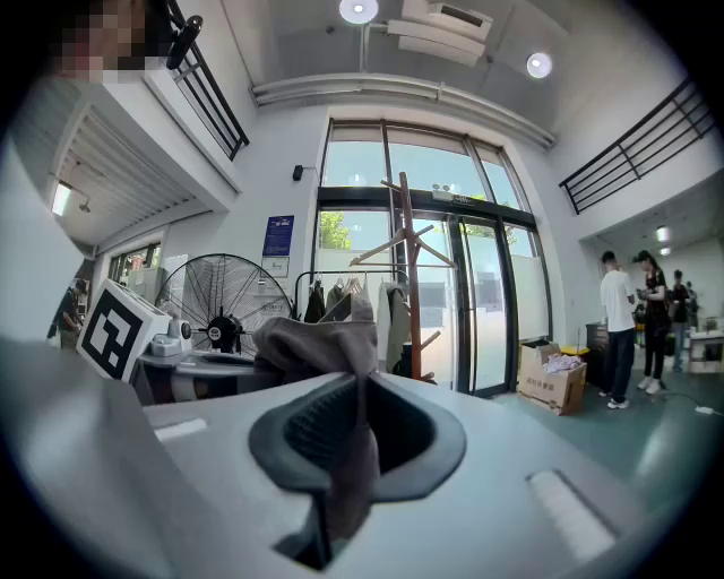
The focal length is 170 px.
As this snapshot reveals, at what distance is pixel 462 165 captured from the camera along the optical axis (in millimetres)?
2201

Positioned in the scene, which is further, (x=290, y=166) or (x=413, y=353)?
(x=290, y=166)

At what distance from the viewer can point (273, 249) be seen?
152.0 cm

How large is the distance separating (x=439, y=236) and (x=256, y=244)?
2071 mm

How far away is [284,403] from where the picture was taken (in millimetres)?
64

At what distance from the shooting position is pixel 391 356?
1.126m

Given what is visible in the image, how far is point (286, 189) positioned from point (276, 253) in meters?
0.774

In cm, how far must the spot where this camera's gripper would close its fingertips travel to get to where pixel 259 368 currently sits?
9.7

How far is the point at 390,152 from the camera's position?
2.124 meters

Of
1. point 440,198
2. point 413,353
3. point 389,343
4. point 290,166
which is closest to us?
point 413,353

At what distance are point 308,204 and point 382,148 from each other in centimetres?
157.7

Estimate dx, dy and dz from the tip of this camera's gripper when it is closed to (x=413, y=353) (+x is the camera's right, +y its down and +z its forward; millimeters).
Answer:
(164, 149, 404)

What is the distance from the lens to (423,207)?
195.2 cm

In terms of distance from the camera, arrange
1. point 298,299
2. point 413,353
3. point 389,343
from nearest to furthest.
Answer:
point 413,353 < point 389,343 < point 298,299

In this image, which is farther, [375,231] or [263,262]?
[375,231]

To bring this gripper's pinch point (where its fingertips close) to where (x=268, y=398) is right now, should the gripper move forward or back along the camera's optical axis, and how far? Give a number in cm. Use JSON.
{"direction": "back", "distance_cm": 4.1}

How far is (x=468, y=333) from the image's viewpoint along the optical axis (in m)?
1.776

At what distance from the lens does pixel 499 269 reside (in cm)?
193.0

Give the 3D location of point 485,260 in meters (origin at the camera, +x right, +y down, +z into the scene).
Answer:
(1.587, -0.376, 1.931)

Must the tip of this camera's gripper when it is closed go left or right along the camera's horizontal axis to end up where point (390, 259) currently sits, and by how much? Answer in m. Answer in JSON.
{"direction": "right", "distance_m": 0.309}

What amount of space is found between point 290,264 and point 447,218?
1.939 meters

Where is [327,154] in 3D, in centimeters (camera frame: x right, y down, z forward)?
(-51.8, -194.4, 205.4)

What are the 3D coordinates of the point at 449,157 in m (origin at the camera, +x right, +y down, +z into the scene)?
(1.406, -2.158, 2.213)

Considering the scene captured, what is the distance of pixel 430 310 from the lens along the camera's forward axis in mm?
1812

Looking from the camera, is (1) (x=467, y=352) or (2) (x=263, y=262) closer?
(2) (x=263, y=262)

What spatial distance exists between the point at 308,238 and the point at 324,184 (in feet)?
2.891

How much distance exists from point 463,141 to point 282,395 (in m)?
4.107
